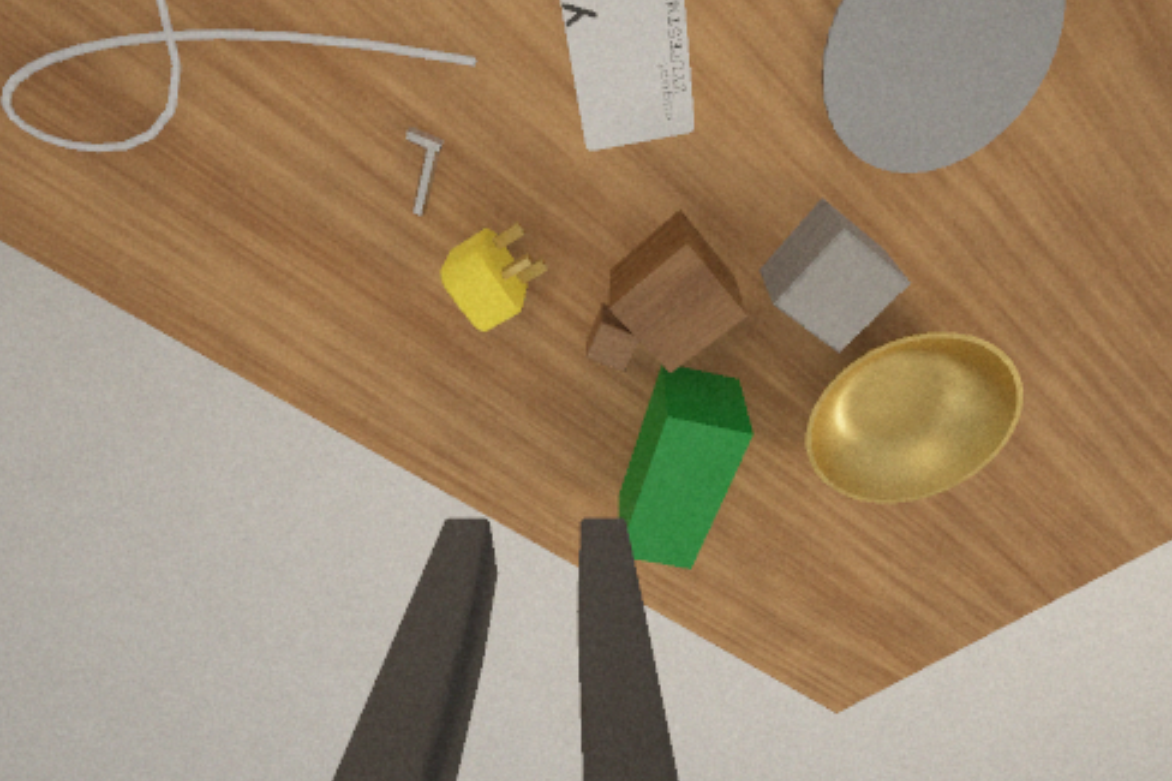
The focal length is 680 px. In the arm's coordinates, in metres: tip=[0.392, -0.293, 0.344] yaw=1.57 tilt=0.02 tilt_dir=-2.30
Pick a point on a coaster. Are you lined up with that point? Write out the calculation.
Coaster: at (942, 37)
Going straight down, the gripper lands at: (595, 112)
Error right in the image ≈ 0.156 m
Error up in the image ≈ 0.029 m
Image right, in the arm's axes = (cos(yaw), sin(yaw)) = (cos(1.57), sin(1.57)) = (0.001, 1.000)
Image up, in the arm's axes = (-sin(yaw), cos(yaw)) = (-1.000, 0.001)
Move = error right × image right + error up × image up = 0.156 × (0.001, 1.000) + 0.029 × (-1.000, 0.001) = (-0.029, 0.156) m
New position = tip + move = (0.392, -0.293) + (-0.029, 0.156) = (0.363, -0.137) m
Length of the move = √((-0.029)² + 0.156²) = 0.159 m
Lined up (within 0.02 m)? 0.159 ≥ 0.02, so no
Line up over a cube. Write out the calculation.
Cube: at (676, 291)
Going straight down, the gripper lands at: (595, 112)
Error right in the image ≈ 0.040 m
Error up in the image ≈ -0.071 m
Image right, in the arm's axes = (cos(yaw), sin(yaw)) = (cos(1.57), sin(1.57)) = (0.001, 1.000)
Image up, in the arm's axes = (-sin(yaw), cos(yaw)) = (-1.000, 0.001)
Move = error right × image right + error up × image up = 0.040 × (0.001, 1.000) + (-0.071) × (-1.000, 0.001) = (0.071, 0.040) m
New position = tip + move = (0.392, -0.293) + (0.071, 0.040) = (0.463, -0.253) m
Length of the move = √(0.071² + 0.040²) = 0.081 m
Lined up already (within 0.02 m)? 0.081 ≥ 0.02, so no
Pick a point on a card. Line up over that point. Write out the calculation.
Card: at (625, 27)
Going straight down, the gripper lands at: (595, 112)
Error right in the image ≈ 0.014 m
Error up in the image ≈ 0.034 m
Image right, in the arm's axes = (cos(yaw), sin(yaw)) = (cos(1.57), sin(1.57)) = (0.001, 1.000)
Image up, in the arm's axes = (-sin(yaw), cos(yaw)) = (-1.000, 0.001)
Move = error right × image right + error up × image up = 0.014 × (0.001, 1.000) + 0.034 × (-1.000, 0.001) = (-0.034, 0.014) m
New position = tip + move = (0.392, -0.293) + (-0.034, 0.014) = (0.358, -0.279) m
Length of the move = √((-0.034)² + 0.014²) = 0.037 m
Lined up already (within 0.02 m)? 0.037 ≥ 0.02, so no
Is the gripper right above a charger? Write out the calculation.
Charger: at (488, 277)
Going straight down, the gripper lands at: (595, 112)
Error right in the image ≈ -0.052 m
Error up in the image ≈ -0.065 m
Image right, in the arm's axes = (cos(yaw), sin(yaw)) = (cos(1.57), sin(1.57)) = (0.001, 1.000)
Image up, in the arm's axes = (-sin(yaw), cos(yaw)) = (-1.000, 0.001)
Move = error right × image right + error up × image up = -0.052 × (0.001, 1.000) + (-0.065) × (-1.000, 0.001) = (0.065, -0.052) m
New position = tip + move = (0.392, -0.293) + (0.065, -0.052) = (0.457, -0.345) m
Length of the move = √(0.065² + (-0.052)²) = 0.083 m
Lined up (within 0.02 m)? 0.083 ≥ 0.02, so no
